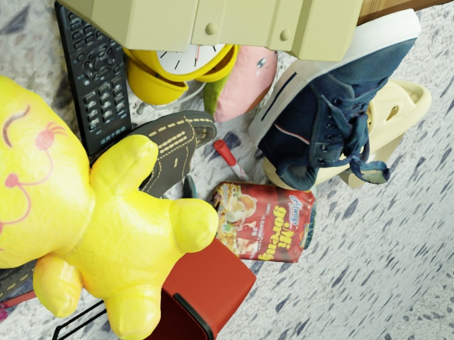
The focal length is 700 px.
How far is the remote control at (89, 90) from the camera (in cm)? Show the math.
Edges: (61, 4), (92, 159)
True size across the view ~ 11.8 cm
Apparent size = sqrt((92 - 61)**2 + (159 - 4)**2) = 158 px
Depth = focal length * true size / apparent size = 700 * 11.8 / 158 = 52.3 cm
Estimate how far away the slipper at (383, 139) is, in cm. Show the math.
Edges: (277, 186), (429, 91)
True size across the view ~ 22.5 cm
Apparent size = sqrt((429 - 277)**2 + (186 - 91)**2) = 179 px
Depth = focal length * true size / apparent size = 700 * 22.5 / 179 = 88.0 cm
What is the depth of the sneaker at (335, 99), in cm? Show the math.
Edges: (383, 16), (383, 183)
True size across the view ~ 16.4 cm
Apparent size = 183 - 16 = 167 px
Depth = focal length * true size / apparent size = 700 * 16.4 / 167 = 68.7 cm
